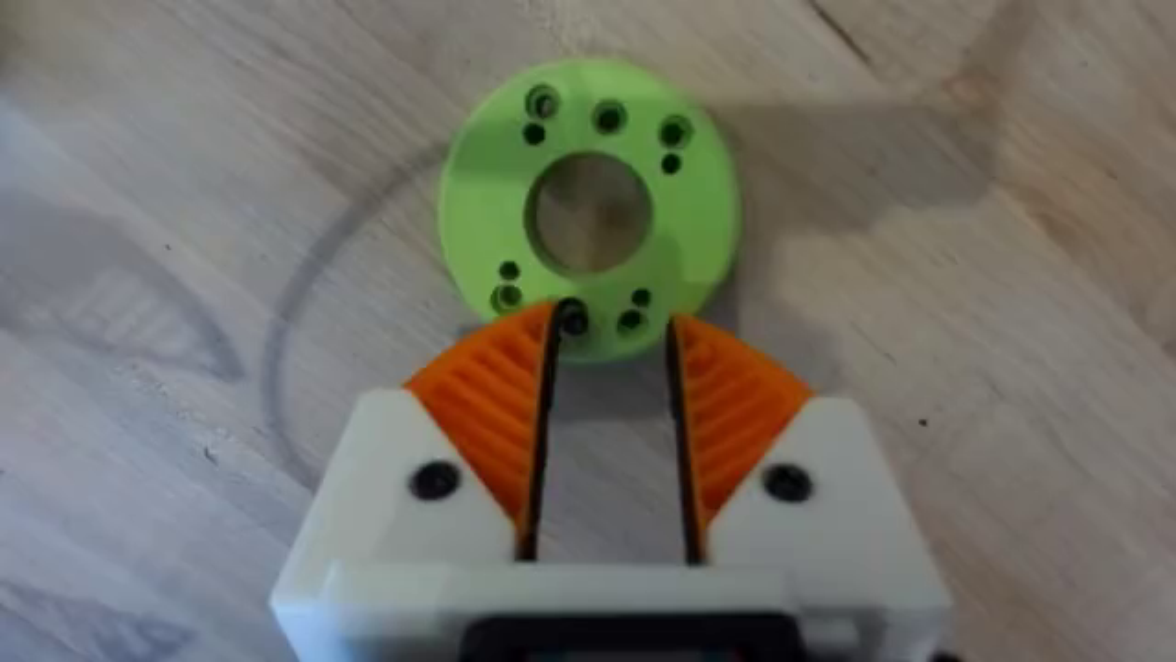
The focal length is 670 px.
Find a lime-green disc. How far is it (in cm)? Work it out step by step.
Pixel: (577, 107)
Opposite edges: (456, 142), (726, 273)
Span in the image = sqrt((726 - 456)**2 + (273 - 142)**2) = 300 px
Real span ~ 8.9 cm
Depth = focal length * real span / span in the image = 670 * 8.9 / 300 = 19.9 cm
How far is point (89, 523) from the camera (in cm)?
23.7
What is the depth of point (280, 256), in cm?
22.1
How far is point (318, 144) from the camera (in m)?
0.214
